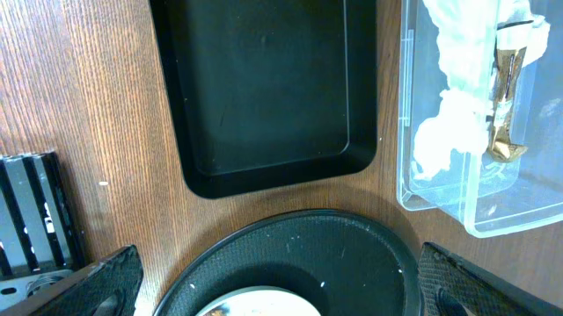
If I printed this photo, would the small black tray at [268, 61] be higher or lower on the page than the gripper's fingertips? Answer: higher
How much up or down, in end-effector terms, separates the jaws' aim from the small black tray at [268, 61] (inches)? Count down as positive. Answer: -1.4
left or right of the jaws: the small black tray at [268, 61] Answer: left
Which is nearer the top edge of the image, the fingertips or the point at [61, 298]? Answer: the fingertips
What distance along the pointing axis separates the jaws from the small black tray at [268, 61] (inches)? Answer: 8.8
